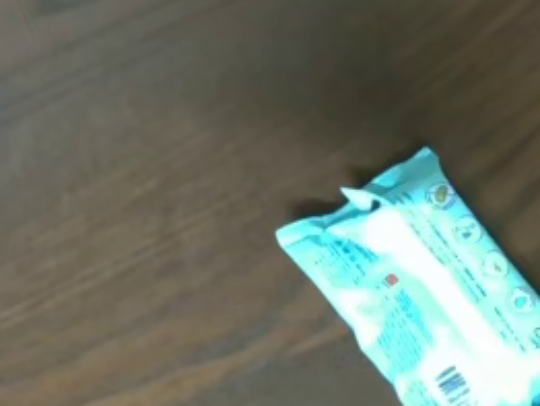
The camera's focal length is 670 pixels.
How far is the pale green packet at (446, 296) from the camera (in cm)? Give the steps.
True span ≈ 7.4 cm
Edge pixels: (365, 353), (504, 257)
Span in the image = √((504 - 365)² + (353 - 257)²) = 169 px
Depth = focal length · true span / span in the image = 670 · 7.4 / 169 = 29.3 cm
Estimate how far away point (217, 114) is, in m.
0.366
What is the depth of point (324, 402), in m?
0.323
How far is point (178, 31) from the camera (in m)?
0.381
